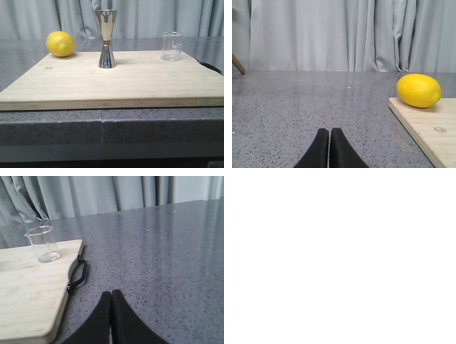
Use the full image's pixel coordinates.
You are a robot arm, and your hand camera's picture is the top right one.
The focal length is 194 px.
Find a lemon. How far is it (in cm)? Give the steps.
Pixel: (419, 90)
Edge pixels: (419, 73), (419, 107)
Size in the image = 107 - 73 = 34 px
Actual size ≈ 6.6 cm
Distance from the camera = focal length × actual size / size in the image = 194 × 6.6 / 34 = 37.7 cm
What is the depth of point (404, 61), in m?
0.742
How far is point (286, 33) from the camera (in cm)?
71.0
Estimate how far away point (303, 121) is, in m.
0.365
